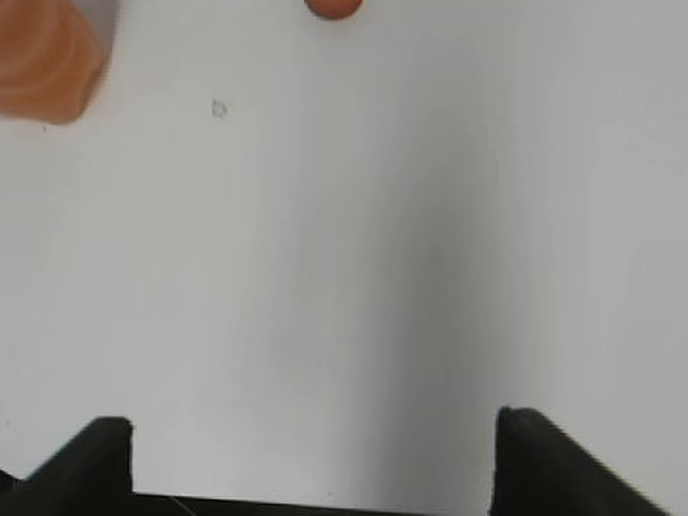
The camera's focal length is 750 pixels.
Input: What's the planar correction from the current tool axis to the bottle @ (x=8, y=36), in centimeters? No need to be exact. Spell it out.
Output: Left ten centimetres / up five centimetres.
Input: How far does the arm still need to advance before the fingertips are even with the bottle @ (x=8, y=36), in centimeters? No need to be exact. Spell it out.
Output: Eighteen centimetres.
